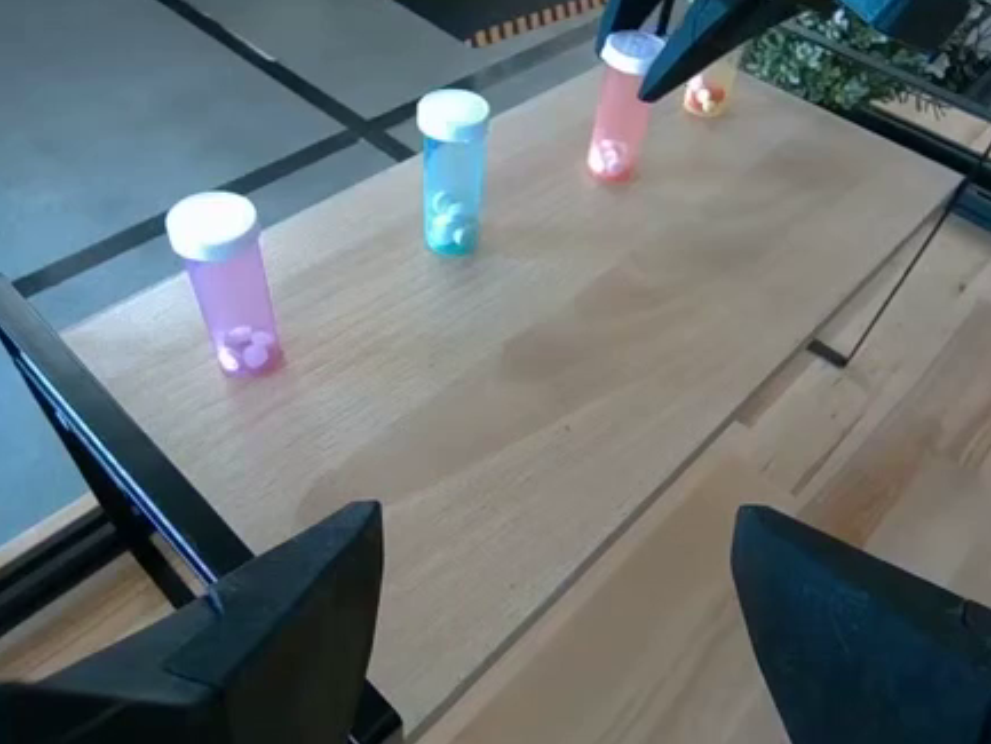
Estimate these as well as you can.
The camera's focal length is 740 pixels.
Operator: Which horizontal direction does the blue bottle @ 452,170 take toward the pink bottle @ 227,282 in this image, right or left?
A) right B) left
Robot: B
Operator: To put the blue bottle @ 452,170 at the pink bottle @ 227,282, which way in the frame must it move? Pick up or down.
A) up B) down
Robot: B
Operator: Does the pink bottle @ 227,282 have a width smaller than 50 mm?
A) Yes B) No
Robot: A
